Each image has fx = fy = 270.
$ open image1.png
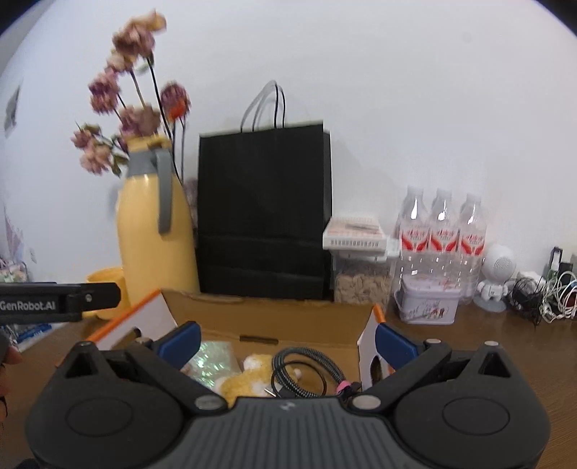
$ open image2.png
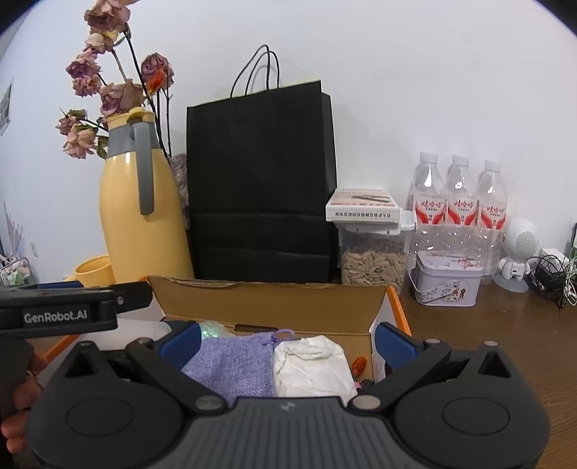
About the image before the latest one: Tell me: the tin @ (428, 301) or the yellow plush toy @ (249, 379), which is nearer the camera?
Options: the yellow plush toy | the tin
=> the yellow plush toy
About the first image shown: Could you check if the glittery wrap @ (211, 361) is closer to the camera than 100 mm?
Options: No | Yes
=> No
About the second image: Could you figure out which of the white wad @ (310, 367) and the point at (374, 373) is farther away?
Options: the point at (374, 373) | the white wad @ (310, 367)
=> the point at (374, 373)
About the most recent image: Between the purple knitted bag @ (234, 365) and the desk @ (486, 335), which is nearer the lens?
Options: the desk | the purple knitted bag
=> the purple knitted bag
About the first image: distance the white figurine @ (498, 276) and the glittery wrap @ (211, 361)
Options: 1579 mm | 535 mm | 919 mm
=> 535 mm
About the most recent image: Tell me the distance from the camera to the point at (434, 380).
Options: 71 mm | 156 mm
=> 71 mm
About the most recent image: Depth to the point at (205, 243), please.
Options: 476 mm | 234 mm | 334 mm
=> 476 mm
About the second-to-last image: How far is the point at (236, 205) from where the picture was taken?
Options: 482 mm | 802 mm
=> 482 mm
